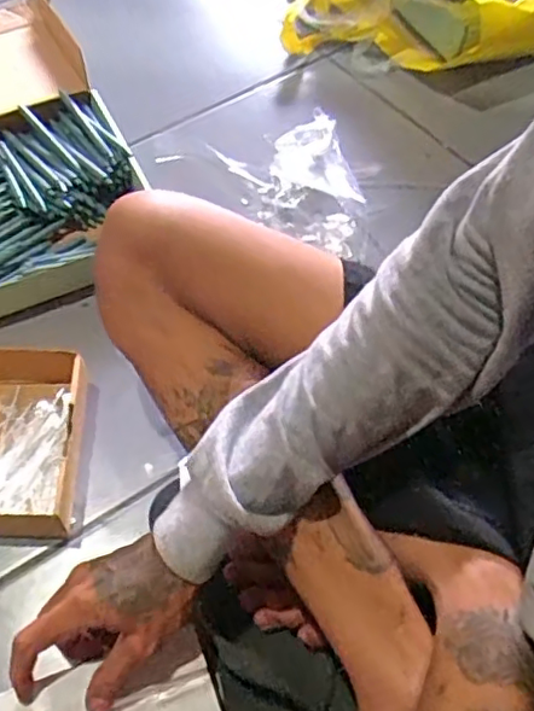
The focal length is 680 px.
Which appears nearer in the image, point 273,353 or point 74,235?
point 273,353

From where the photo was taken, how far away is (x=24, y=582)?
0.56 metres

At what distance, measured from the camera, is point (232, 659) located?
51.7 cm

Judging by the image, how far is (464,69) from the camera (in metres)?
0.90

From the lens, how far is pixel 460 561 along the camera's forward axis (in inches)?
18.80

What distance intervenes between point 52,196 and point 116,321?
0.945ft

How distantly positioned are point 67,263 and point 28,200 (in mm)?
96

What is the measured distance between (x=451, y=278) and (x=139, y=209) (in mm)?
245

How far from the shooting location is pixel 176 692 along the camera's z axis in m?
0.49

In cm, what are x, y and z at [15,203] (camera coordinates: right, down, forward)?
(-28.0, -16.9, 71.9)

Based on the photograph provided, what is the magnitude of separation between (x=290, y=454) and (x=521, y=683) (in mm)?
177

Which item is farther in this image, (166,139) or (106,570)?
(166,139)

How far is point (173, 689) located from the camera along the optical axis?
0.49 meters

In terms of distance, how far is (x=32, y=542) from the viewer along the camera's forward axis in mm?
568

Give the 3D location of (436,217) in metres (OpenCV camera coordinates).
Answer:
(0.099, -0.083, 0.418)

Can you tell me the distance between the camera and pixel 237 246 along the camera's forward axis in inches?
21.36

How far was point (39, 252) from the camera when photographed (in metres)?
0.70

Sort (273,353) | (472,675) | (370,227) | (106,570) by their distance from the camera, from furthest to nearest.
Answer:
(370,227) > (273,353) > (106,570) > (472,675)

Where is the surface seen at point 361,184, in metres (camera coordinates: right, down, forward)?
(0.099, -0.188, 0.752)

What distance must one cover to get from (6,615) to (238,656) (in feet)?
0.64

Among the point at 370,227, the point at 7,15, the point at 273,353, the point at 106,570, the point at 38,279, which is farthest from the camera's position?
the point at 7,15

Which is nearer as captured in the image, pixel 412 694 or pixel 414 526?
pixel 412 694

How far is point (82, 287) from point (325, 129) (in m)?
0.33
